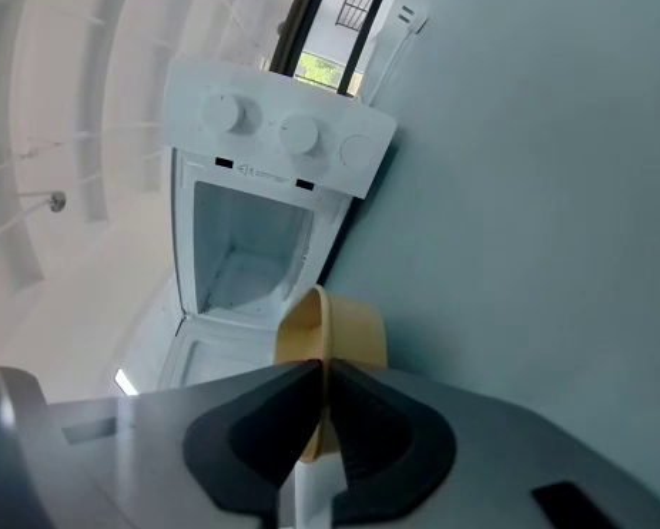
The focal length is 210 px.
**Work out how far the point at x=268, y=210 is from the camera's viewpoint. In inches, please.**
21

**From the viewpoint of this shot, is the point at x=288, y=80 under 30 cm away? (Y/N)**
Y.

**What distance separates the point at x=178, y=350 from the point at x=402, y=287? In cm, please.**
41

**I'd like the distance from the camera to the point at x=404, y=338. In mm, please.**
162

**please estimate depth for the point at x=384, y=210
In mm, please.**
239

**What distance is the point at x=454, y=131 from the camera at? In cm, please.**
14

